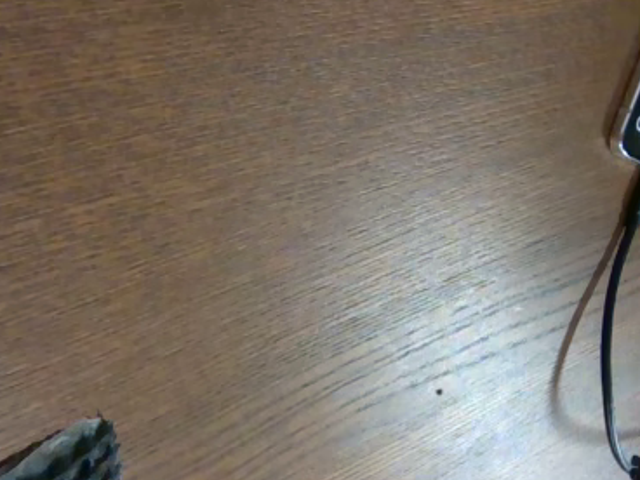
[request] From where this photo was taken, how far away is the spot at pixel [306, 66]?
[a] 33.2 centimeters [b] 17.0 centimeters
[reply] b
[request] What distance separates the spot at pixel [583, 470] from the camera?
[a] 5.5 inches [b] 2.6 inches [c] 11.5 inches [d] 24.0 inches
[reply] c
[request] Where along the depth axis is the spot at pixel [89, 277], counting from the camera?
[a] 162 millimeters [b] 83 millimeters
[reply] a
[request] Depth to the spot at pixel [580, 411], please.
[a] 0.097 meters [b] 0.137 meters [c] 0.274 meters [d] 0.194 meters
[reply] c
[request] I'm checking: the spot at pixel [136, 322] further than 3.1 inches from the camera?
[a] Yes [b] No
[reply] a
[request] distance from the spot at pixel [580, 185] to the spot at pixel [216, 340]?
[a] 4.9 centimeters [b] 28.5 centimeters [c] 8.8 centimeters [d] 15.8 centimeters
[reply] d
